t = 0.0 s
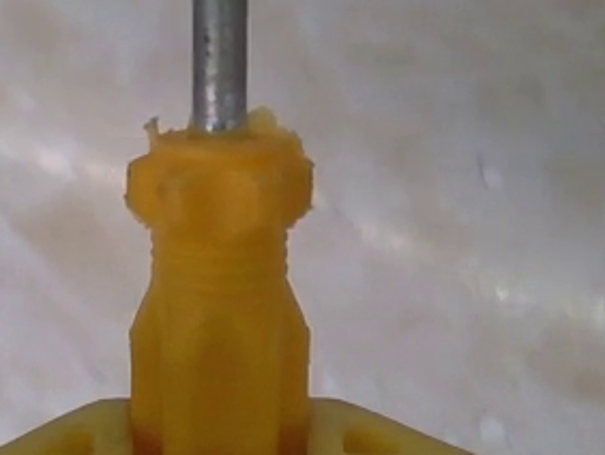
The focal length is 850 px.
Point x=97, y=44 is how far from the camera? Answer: 25.5 cm
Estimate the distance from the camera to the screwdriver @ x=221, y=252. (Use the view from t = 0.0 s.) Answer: 7.7 cm
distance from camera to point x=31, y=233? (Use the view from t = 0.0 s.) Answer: 25.7 cm
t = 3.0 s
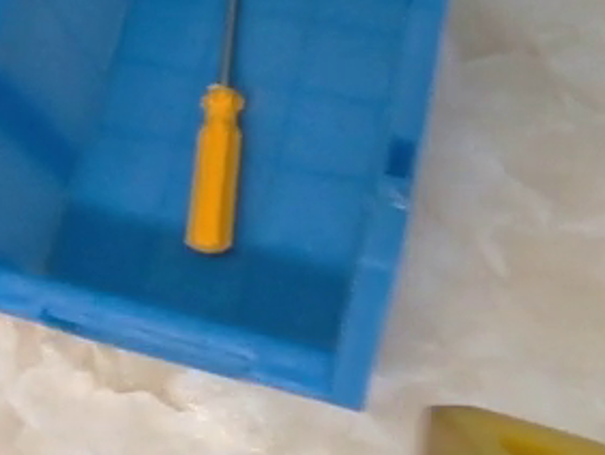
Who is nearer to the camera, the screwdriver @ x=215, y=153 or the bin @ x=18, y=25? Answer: the bin
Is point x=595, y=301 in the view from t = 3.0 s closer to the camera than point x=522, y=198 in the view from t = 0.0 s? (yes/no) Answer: no
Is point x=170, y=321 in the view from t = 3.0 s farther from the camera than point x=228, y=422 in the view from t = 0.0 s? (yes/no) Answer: yes
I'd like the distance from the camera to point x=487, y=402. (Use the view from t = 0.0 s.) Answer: 25.9 cm
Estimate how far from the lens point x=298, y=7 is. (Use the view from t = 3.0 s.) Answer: 37.0 cm
